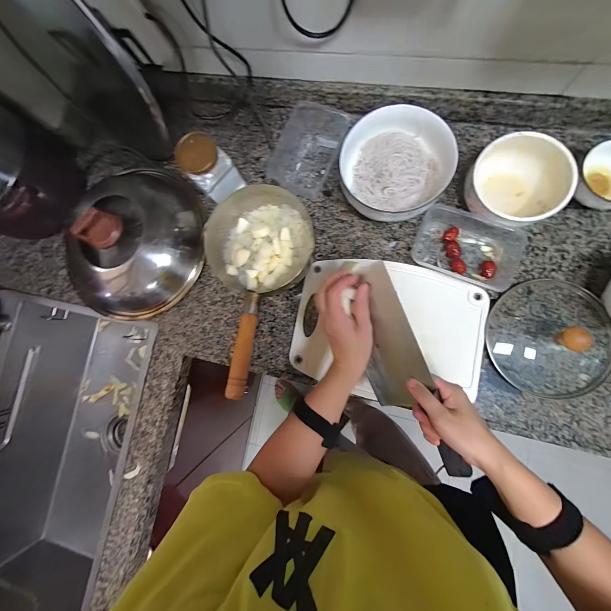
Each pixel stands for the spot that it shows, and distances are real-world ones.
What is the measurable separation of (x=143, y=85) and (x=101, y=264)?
1.192 ft

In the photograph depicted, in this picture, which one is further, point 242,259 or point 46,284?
point 46,284

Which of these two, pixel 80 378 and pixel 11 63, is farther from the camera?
pixel 80 378

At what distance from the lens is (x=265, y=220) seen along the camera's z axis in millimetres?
535

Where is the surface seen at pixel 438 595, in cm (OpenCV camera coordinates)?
(11.1, 24.1, 21.8)

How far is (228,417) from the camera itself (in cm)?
123.3

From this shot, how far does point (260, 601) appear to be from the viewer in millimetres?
188

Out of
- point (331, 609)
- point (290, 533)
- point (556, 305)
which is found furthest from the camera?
point (556, 305)

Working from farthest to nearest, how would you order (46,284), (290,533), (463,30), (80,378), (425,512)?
(80,378) → (46,284) → (463,30) → (425,512) → (290,533)

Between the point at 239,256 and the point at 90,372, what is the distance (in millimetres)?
684

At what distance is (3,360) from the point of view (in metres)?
0.624

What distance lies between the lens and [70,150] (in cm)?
60.4

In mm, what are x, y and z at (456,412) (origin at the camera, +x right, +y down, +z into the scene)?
(188, 133, 325)

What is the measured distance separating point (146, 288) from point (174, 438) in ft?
1.132

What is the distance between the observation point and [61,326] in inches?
28.52

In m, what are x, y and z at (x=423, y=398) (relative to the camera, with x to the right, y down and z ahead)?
(0.156, 0.123, 0.345)

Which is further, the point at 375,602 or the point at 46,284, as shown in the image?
the point at 46,284

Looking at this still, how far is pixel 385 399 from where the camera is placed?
1.318ft

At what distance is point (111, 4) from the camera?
41.2 cm

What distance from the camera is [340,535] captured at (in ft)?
0.858

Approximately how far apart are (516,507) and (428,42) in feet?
2.153

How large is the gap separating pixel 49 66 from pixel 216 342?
0.655 metres

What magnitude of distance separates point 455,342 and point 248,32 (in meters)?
0.664
